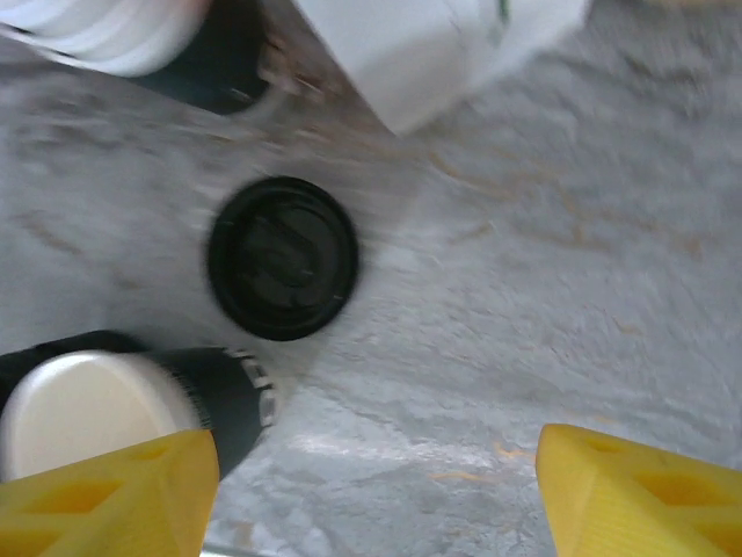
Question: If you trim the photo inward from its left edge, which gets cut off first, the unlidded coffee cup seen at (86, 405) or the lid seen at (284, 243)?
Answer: the unlidded coffee cup

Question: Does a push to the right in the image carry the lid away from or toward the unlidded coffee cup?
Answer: away from

